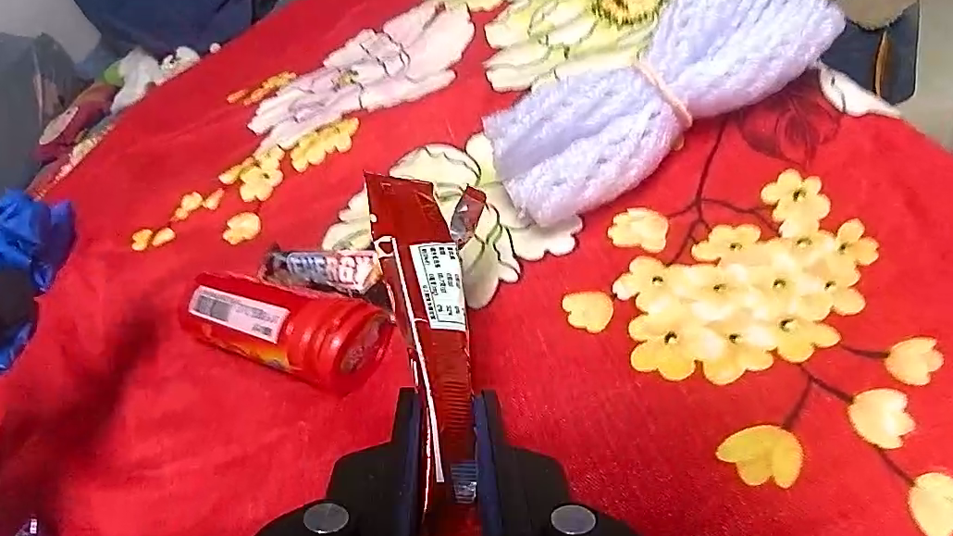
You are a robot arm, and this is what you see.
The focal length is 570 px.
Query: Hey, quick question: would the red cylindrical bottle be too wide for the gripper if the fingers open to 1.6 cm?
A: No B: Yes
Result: B
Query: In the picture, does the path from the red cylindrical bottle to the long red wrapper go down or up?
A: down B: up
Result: B
